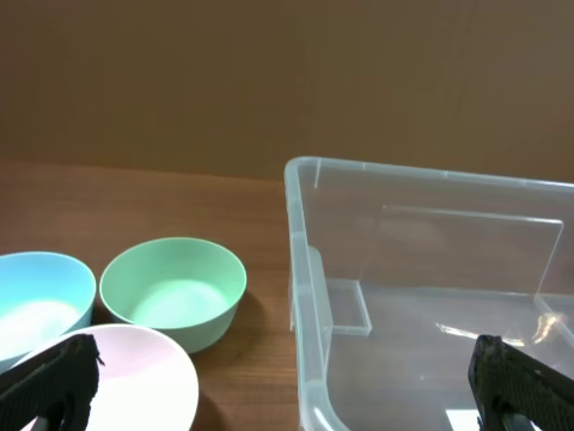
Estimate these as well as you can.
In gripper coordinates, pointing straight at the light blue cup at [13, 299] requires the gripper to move down.
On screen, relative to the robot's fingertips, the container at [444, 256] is higher.
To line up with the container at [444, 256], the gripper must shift right.
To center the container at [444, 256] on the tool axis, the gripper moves 162 millimeters to the right and 141 millimeters down.
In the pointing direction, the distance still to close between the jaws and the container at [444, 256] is 270 millimeters.
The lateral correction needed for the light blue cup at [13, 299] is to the left.
